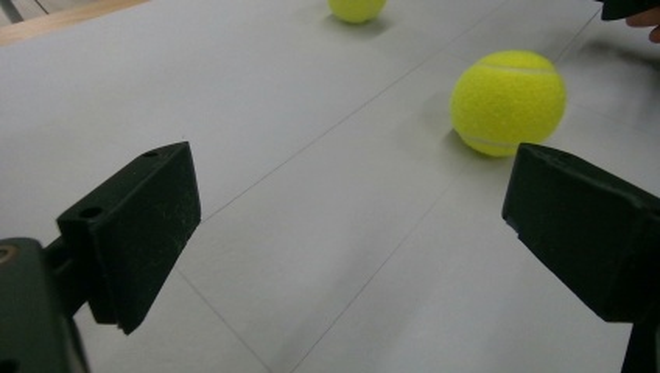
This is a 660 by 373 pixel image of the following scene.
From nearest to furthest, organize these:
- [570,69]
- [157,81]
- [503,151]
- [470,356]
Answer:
[470,356], [503,151], [157,81], [570,69]

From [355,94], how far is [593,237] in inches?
9.09

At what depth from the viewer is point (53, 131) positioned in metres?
0.235

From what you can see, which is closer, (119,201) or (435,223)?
(119,201)

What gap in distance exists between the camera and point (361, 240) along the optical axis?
18.7 centimetres

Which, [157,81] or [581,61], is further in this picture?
[581,61]

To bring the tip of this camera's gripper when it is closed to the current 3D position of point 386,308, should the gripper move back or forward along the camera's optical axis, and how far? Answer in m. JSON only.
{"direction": "forward", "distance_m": 0.054}

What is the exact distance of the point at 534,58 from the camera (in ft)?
0.654

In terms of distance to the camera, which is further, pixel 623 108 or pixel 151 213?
pixel 623 108

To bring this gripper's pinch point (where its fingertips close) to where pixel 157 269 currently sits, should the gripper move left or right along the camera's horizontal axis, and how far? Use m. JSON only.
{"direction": "left", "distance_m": 0.043}

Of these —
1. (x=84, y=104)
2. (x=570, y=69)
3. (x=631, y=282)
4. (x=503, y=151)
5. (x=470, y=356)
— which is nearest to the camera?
(x=631, y=282)

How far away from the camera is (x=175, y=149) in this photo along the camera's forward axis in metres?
0.087

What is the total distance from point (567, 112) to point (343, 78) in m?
0.187

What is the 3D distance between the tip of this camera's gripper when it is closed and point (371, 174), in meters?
0.114

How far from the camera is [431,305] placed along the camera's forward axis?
164mm

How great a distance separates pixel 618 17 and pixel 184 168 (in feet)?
1.049

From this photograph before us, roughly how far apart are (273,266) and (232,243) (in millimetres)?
27

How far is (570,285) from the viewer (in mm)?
74

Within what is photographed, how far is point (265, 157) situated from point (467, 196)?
13.3cm

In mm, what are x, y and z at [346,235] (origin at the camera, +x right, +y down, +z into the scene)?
(9, 27, 188)

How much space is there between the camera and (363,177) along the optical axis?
0.715 ft

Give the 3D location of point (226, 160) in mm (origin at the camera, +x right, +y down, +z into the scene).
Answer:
(-68, -17, 223)

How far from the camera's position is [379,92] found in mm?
282

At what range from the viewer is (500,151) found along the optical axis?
21.3cm

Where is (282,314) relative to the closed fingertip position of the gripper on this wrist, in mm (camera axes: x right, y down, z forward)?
(-27, 65, 50)

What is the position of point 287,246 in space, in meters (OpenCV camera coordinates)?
(-0.023, 0.032, 0.182)

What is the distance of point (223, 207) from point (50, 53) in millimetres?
254
